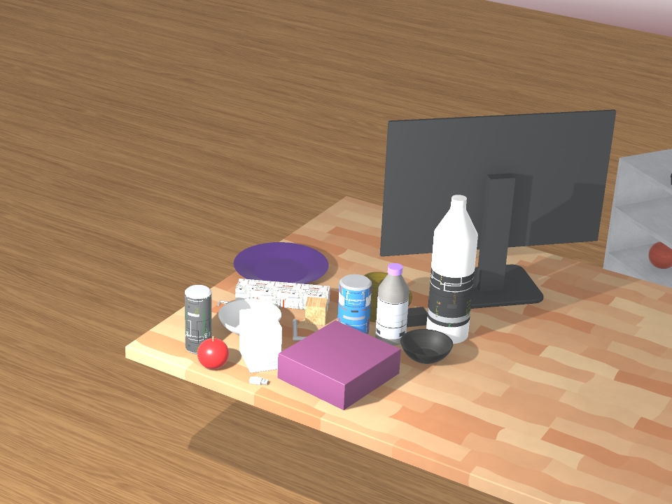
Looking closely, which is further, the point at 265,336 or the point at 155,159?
the point at 155,159

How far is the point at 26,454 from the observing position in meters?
3.456

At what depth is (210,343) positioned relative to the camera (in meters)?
2.611

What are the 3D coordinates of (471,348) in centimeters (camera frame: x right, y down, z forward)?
(27.8, 19.7, 274.4)

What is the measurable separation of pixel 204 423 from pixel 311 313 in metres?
0.935

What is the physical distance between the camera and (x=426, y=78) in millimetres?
6139

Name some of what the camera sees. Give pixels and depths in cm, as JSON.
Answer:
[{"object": "plate", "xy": [281, 263], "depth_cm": 303.4}, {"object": "bottle", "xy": [453, 272], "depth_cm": 268.0}]

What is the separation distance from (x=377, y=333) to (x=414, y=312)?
10.6 centimetres

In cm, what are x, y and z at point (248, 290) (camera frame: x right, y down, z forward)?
(-18.7, 8.3, 285.2)

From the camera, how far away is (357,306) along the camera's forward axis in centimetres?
271.5

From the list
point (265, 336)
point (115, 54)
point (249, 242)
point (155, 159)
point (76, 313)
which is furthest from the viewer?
point (115, 54)

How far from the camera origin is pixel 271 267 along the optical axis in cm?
301.7

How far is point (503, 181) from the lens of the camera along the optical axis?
2827 millimetres

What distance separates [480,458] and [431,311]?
1.400ft

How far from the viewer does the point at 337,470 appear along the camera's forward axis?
3.448 meters

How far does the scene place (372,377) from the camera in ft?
8.422

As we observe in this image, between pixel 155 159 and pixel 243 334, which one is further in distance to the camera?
pixel 155 159

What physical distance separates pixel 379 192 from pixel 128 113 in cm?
124.9
